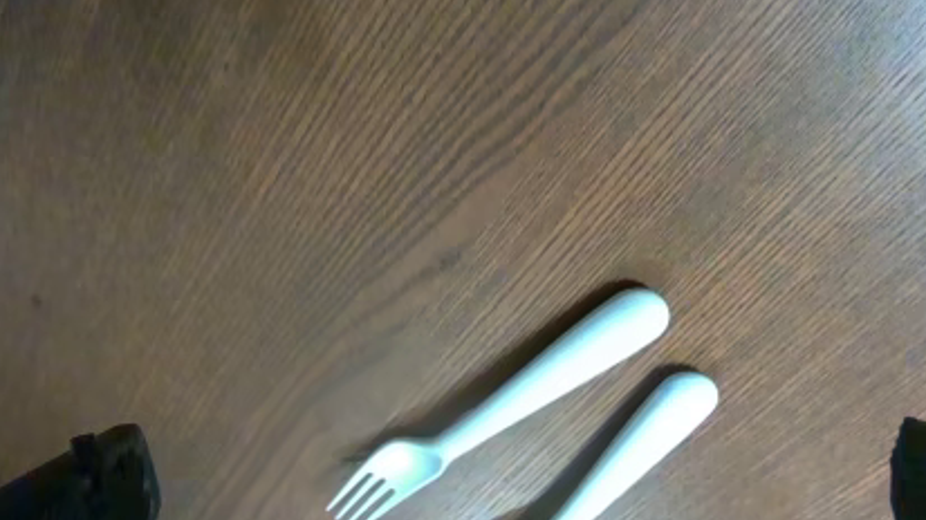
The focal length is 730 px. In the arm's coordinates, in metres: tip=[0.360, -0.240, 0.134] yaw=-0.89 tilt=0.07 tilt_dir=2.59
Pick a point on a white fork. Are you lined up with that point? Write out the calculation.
White fork: pixel (624, 326)
Spot straight below the gripper: (536, 112)
Offset right in the image: about 0.031 m
Offset up in the image: about -0.073 m
Image right, in the arm's axes = (cos(yaw), sin(yaw)) = (cos(-0.89), sin(-0.89)) = (0.629, -0.777)
Image up, in the arm's axes = (-sin(yaw), cos(yaw)) = (0.777, 0.629)
Move = offset right * image right + offset up * image up = 0.031 * (0.629, -0.777) + (-0.073) * (0.777, 0.629) = (-0.037, -0.070) m
Goal = tip + move = (0.360, -0.240) + (-0.037, -0.070) = (0.323, -0.310) m
Distance to move = sqrt((-0.037)^2 + (-0.070)^2) = 0.079 m
Lined up (within 0.02 m)? 0.079 >= 0.02, so no
